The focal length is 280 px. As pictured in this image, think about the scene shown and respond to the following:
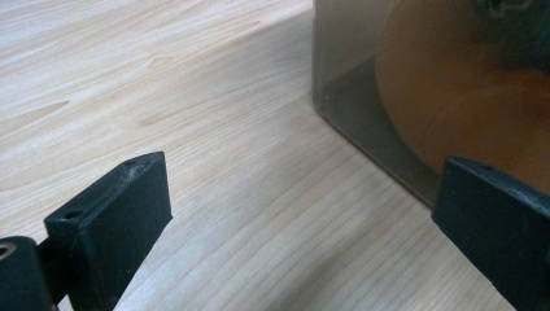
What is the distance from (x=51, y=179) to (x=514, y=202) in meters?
0.220

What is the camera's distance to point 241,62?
235 mm

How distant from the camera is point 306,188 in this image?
0.169 metres

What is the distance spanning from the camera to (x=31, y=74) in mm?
224

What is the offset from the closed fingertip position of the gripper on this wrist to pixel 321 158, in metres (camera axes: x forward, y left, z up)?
(0.068, -0.020, 0.006)

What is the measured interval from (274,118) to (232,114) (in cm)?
3.0

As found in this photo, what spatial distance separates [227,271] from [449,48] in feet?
0.458

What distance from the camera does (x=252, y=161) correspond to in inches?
7.08

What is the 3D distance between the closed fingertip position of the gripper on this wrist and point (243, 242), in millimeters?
60

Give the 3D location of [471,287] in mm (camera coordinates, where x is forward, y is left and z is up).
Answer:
(139, -98, -66)

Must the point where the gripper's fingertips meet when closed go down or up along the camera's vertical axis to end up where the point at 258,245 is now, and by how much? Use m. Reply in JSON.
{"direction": "down", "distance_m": 0.040}

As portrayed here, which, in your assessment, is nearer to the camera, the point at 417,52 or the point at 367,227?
the point at 417,52

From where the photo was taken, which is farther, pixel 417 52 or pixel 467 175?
pixel 417 52

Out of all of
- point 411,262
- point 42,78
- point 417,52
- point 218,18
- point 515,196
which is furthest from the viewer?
point 218,18

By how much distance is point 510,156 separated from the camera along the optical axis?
95 millimetres

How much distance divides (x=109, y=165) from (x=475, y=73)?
19.7cm

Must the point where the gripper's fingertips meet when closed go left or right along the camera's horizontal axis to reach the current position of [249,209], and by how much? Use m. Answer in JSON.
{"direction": "left", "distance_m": 0.024}

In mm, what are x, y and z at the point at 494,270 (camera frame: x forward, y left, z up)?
(72, -57, -30)

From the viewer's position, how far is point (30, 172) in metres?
0.173

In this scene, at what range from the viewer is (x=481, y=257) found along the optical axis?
0.076m

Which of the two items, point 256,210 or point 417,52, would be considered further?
point 256,210

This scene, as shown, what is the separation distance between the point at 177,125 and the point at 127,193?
0.436ft

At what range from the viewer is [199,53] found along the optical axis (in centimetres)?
24.1

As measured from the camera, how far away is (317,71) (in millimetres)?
175

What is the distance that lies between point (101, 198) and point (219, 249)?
3.68 inches

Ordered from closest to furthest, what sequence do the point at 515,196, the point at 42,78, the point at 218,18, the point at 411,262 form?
the point at 515,196 → the point at 411,262 → the point at 42,78 → the point at 218,18

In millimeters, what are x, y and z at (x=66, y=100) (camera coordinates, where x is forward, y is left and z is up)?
(208, 155, 41)
